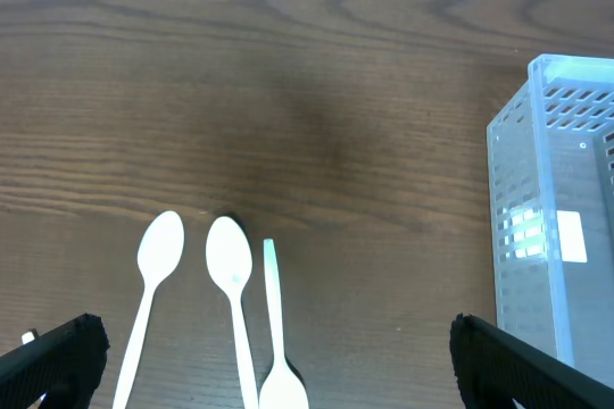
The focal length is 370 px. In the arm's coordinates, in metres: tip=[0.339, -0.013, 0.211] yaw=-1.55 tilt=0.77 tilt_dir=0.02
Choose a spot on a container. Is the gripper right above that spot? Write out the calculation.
Container: at (561, 132)
Going straight down, the gripper lands at: (271, 326)
Error right in the picture ≈ 0.272 m
Error up in the picture ≈ 0.176 m
Picture right, in the arm's axes = (cos(yaw), sin(yaw)) = (cos(-1.55), sin(-1.55)) = (0.021, -1.000)
Picture up, in the arm's axes = (-sin(yaw), cos(yaw)) = (1.000, 0.021)
Move = error right · picture right + error up · picture up = 0.272 · (0.021, -1.000) + 0.176 · (1.000, 0.021) = (0.182, -0.268) m
Goal = tip + move = (0.339, -0.013) + (0.182, -0.268) = (0.521, -0.281) m
Distance to move = √(0.182² + (-0.268)²) = 0.324 m
Lined up (within 0.02 m)? 0.324 ≥ 0.02, so no
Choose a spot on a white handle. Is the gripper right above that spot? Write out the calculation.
White handle: at (247, 380)
Going straight down, the gripper lands at: (271, 326)
Error right in the picture ≈ -0.019 m
Error up in the picture ≈ -0.041 m
Picture right, in the arm's axes = (cos(yaw), sin(yaw)) = (cos(-1.55), sin(-1.55)) = (0.021, -1.000)
Picture up, in the arm's axes = (-sin(yaw), cos(yaw)) = (1.000, 0.021)
Move = error right · picture right + error up · picture up = -0.019 · (0.021, -1.000) + (-0.041) · (1.000, 0.021) = (-0.041, 0.018) m
Goal = tip + move = (0.339, -0.013) + (-0.041, 0.018) = (0.298, 0.005) m
Distance to move = √((-0.041)² + 0.018²) = 0.045 m
Lined up (within 0.02 m)? 0.045 ≥ 0.02, so no
